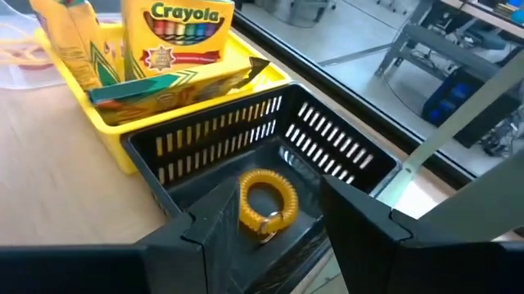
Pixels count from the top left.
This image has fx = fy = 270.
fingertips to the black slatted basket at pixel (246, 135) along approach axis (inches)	4.3
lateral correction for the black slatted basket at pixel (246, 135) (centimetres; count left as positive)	2.3
